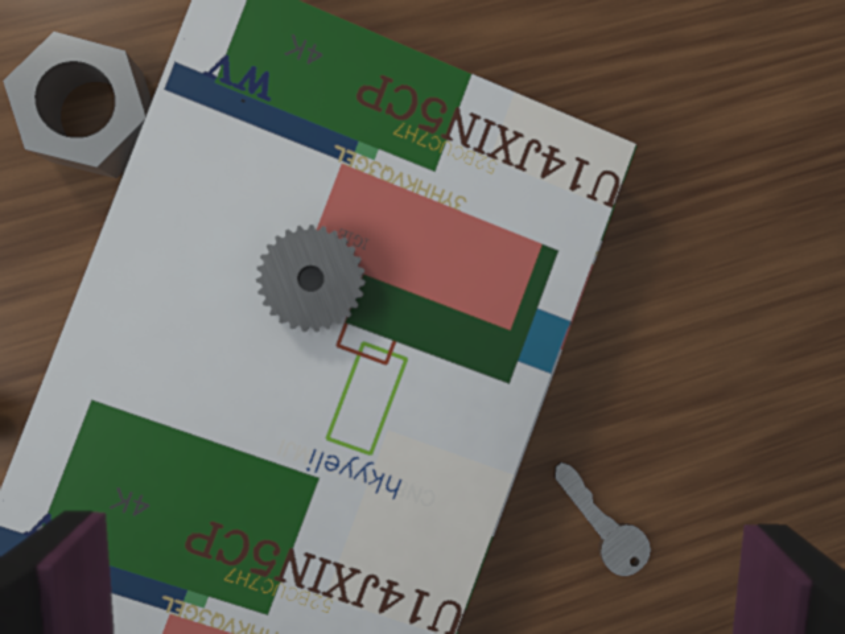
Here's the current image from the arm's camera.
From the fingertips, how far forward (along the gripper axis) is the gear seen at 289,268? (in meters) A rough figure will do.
0.10
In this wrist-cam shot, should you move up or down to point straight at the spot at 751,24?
up
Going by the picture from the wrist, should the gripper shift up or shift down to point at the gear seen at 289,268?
up
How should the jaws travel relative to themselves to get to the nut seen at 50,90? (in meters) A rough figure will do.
0.12 left, then 0.09 up, then 0.13 forward
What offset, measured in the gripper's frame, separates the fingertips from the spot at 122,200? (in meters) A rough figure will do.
0.09 left, then 0.06 up, then 0.11 forward
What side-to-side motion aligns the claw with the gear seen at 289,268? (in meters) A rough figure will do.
0.04 left
